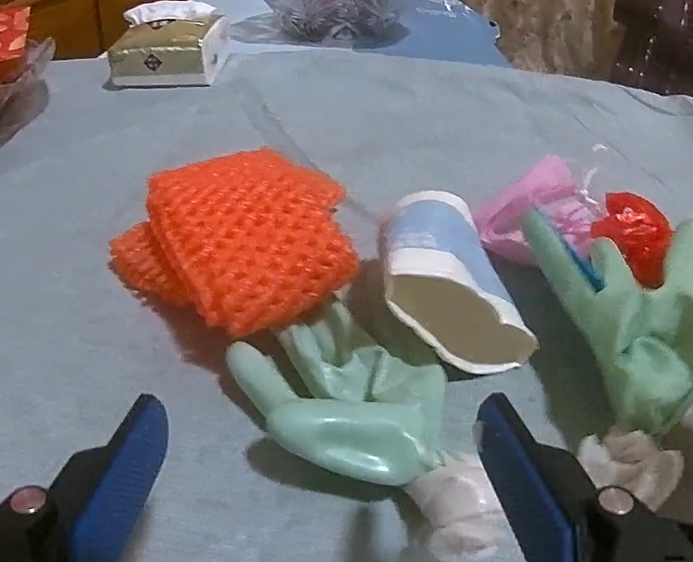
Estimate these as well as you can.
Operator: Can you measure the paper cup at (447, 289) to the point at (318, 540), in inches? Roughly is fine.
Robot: 4
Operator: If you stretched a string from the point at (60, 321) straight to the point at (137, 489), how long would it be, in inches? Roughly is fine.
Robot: 7
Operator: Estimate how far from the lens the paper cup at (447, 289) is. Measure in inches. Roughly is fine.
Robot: 7
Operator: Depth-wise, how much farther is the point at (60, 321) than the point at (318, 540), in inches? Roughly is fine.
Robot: 3
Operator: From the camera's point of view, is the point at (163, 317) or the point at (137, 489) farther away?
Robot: point at (163, 317)
